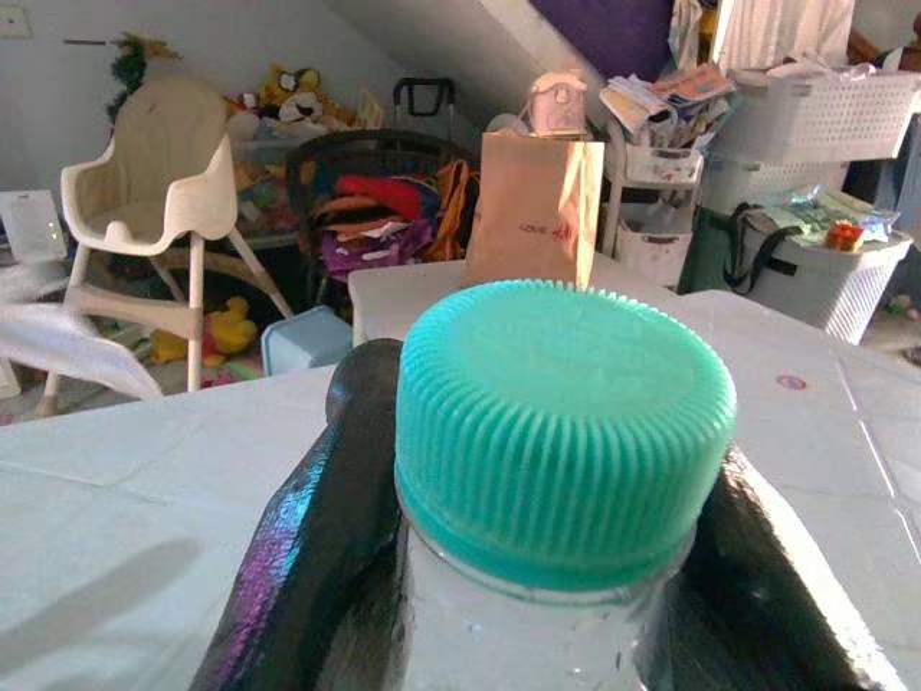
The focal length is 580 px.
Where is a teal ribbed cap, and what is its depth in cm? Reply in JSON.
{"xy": [538, 389], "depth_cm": 5.8}
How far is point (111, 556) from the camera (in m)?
0.29
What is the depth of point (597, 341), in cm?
6.5
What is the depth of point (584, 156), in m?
1.10
